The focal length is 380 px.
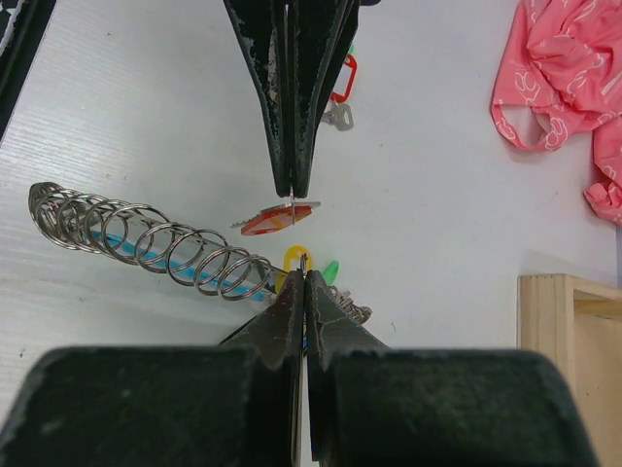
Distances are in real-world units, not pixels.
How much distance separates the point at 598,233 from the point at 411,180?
1.115ft

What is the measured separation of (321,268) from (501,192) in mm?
256

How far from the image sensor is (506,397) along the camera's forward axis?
31mm

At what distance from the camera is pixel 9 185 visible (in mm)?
219

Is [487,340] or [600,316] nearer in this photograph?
[487,340]

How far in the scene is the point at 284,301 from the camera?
108mm

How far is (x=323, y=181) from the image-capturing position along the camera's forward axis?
321mm

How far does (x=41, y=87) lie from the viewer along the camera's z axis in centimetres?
23.4

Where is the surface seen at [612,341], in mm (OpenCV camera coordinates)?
(392, 138, 487)

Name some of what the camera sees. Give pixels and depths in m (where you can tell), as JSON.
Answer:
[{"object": "yellow tag", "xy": [294, 258]}, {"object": "key", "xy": [277, 220], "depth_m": 0.154}, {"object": "green tag", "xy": [331, 268], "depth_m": 0.312}]

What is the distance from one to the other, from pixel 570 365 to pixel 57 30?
0.501 metres

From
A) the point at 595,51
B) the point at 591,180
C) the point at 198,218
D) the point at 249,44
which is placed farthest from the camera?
the point at 591,180

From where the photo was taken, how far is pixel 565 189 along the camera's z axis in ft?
1.628

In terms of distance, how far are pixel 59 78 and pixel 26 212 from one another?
0.089m

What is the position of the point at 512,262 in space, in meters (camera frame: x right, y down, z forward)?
(0.228, 0.031, 0.425)

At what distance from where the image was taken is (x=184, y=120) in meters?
0.273

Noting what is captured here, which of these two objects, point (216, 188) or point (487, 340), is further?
point (487, 340)

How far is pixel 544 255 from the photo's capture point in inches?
17.93
